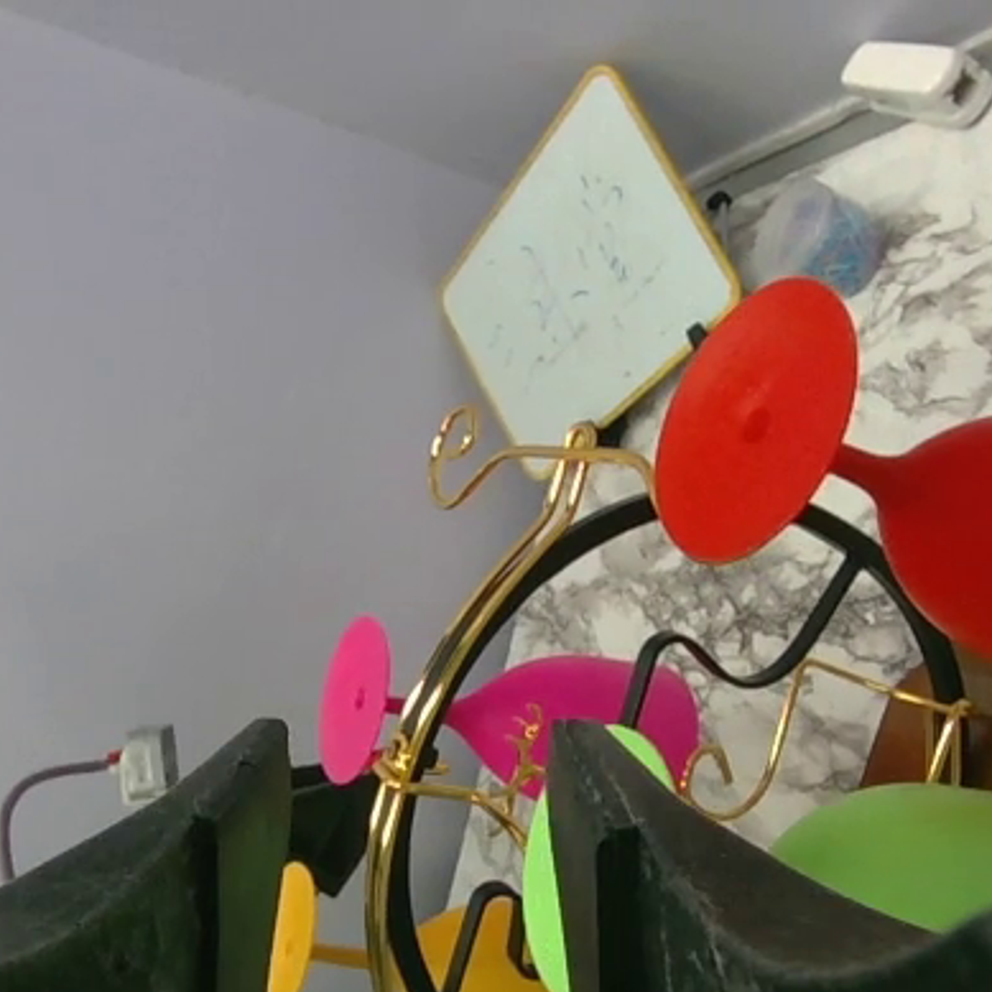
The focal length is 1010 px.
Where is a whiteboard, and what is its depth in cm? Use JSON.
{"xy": [595, 263], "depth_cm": 79.0}
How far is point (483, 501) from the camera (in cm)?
100.0
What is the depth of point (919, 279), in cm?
57.5
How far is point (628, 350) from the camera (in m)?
0.792
